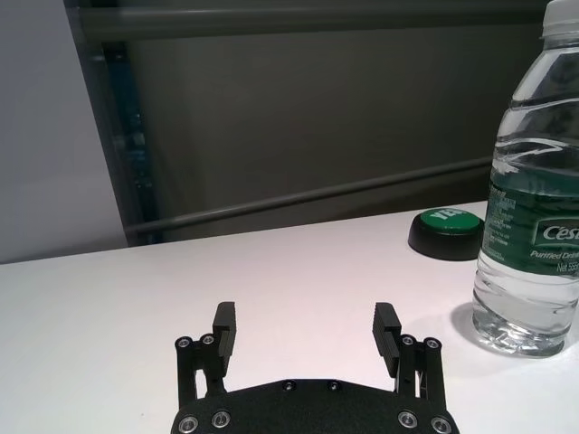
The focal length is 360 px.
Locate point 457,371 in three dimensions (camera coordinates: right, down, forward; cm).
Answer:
(12.3, 10.8, 25.1)

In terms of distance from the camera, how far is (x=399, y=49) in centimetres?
85.0

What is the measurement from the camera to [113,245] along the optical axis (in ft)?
1.849

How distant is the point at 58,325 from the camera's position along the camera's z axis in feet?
1.122

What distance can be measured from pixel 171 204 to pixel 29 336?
0.526 m

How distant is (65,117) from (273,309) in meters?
0.385

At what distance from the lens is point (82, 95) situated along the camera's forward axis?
0.469 metres

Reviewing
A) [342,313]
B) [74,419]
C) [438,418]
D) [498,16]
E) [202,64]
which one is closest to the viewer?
[438,418]

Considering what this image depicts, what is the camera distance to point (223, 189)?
85.8 cm

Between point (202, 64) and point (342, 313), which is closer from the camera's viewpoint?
point (342, 313)

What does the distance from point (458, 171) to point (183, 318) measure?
85.7 cm

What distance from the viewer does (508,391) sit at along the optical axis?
0.233 m

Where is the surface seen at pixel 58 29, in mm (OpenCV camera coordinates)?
(-280, -236, 434)

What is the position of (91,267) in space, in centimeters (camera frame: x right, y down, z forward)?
(-24.5, 5.9, 44.7)

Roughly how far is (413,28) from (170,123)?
2.009ft

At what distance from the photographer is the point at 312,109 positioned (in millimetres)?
852

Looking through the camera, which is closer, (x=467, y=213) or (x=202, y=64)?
(x=467, y=213)

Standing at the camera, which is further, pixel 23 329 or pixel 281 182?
pixel 281 182

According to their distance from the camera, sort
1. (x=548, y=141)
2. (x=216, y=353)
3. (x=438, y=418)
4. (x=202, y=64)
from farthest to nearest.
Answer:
(x=202, y=64) > (x=548, y=141) > (x=216, y=353) > (x=438, y=418)

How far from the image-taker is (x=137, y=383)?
0.268 m

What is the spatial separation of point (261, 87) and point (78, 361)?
0.669 meters

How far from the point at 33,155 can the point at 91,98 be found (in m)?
0.110

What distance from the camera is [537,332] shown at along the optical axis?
0.792 ft
